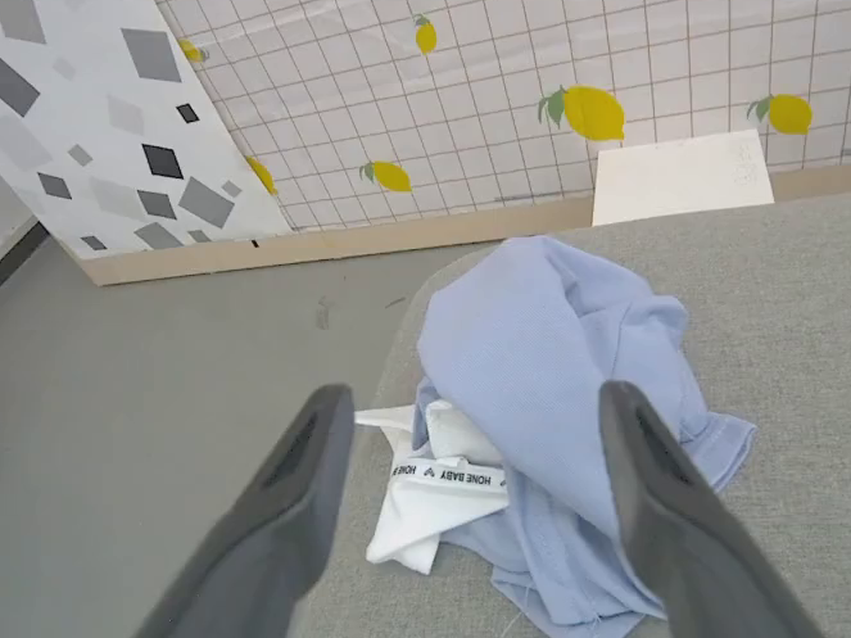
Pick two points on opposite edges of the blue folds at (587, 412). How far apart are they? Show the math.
Real size: about 16.1 cm
Opposite edges: (462, 546), (685, 309)
Size in pixels = sqrt((685 - 462)^2 + (546 - 309)^2) = 325 px
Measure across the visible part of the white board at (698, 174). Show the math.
Real size: about 21.6 cm
Opposite edges: (595, 189), (765, 165)
Size in pixels = sqrt((765 - 595)^2 + (189 - 165)^2) = 172 px
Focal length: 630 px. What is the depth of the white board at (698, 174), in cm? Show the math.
Depth = focal length * real size / size in pixels = 630 * 21.6 / 172 = 79.1 cm
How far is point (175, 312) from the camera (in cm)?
125.4
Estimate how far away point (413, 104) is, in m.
0.93
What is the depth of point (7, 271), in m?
1.59
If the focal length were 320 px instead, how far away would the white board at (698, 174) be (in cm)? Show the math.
Depth = focal length * real size / size in pixels = 320 * 21.6 / 172 = 40.2 cm
